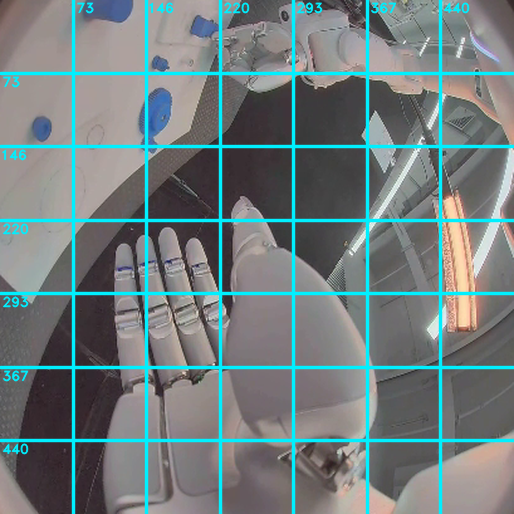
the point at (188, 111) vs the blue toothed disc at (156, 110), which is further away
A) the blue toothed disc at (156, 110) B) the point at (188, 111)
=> B
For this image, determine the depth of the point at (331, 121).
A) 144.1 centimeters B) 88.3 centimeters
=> B
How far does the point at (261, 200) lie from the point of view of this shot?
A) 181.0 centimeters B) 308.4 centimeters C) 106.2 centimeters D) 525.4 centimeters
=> C
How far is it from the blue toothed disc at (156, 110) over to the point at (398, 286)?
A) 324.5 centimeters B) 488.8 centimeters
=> A
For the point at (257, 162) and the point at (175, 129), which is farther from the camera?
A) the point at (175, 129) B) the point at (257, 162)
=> B
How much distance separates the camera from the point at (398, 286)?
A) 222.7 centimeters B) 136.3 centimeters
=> A
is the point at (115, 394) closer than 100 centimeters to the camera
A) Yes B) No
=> A
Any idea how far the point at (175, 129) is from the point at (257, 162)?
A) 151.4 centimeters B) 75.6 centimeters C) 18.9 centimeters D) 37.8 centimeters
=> B
